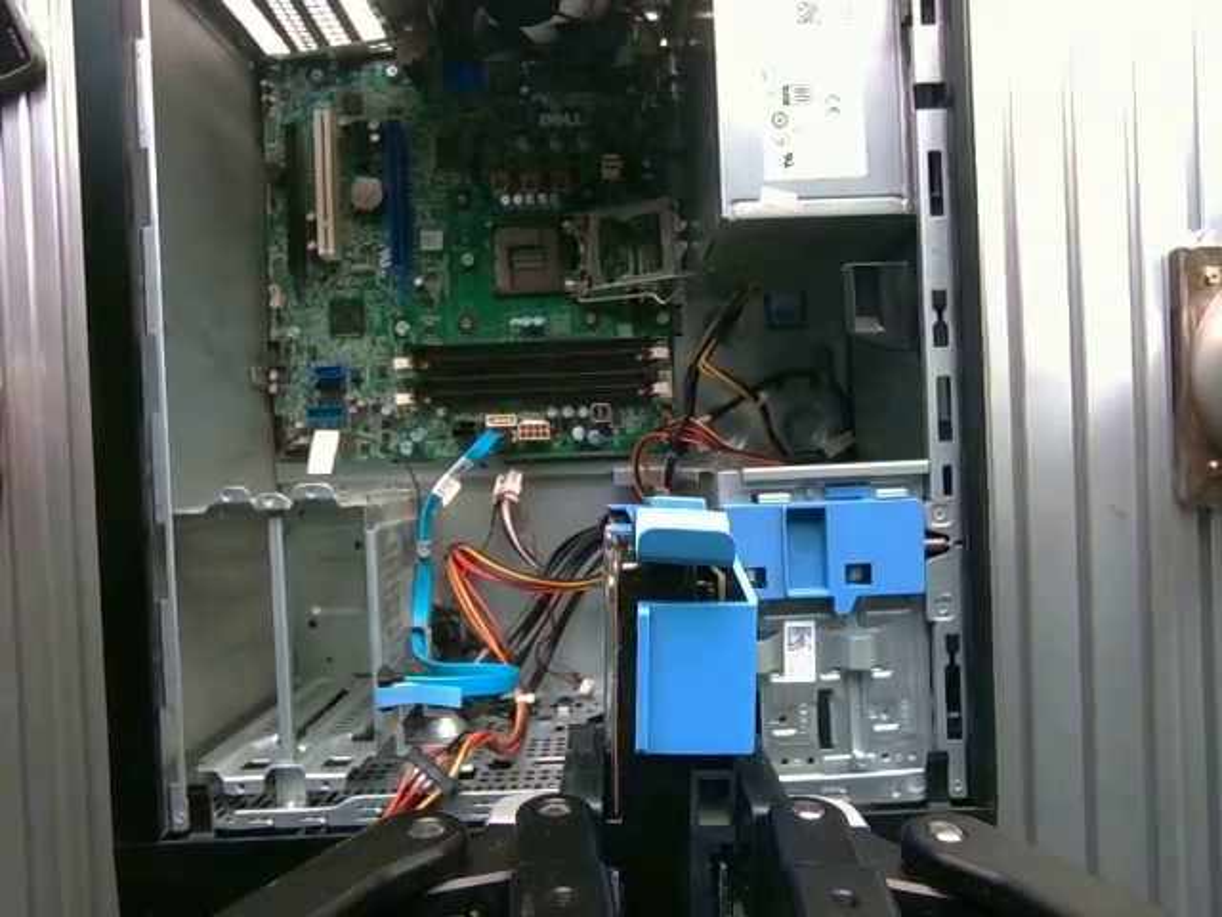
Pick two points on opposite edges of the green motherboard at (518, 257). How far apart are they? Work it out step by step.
Real size ≈ 24.7 cm
Opposite edges: (270, 261), (682, 256)
Apparent size = sqrt((682 - 270)^2 + (261 - 256)^2) = 412 px
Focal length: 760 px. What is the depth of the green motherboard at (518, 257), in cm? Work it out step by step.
Distance from the camera = focal length * real size / apparent size = 760 * 24.7 / 412 = 45.6 cm
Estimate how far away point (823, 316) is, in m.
0.46
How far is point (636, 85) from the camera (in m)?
0.45
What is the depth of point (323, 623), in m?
0.47
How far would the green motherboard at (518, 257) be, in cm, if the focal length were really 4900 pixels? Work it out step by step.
Distance from the camera = focal length * real size / apparent size = 4900 * 24.7 / 412 = 293.8 cm
